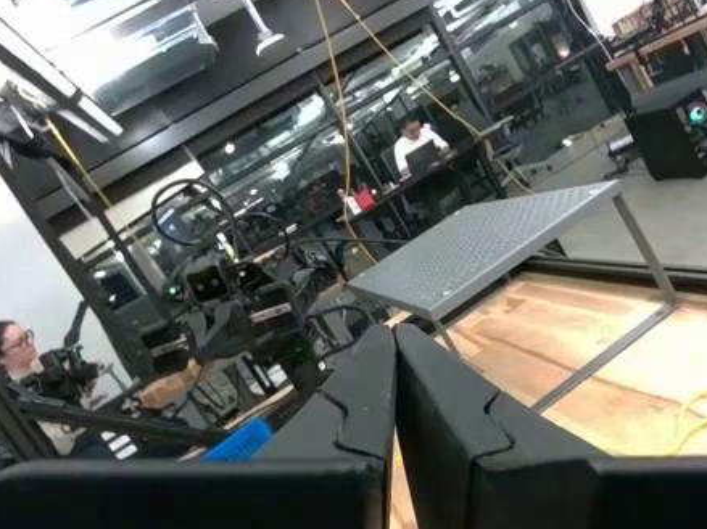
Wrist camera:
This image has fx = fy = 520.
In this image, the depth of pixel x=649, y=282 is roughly 56 cm.
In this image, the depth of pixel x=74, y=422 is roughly 70 cm.
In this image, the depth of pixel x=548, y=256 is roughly 75 cm.
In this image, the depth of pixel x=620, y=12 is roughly 383 cm.
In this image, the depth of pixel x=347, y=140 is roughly 408 cm.
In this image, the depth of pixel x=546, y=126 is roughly 442 cm.
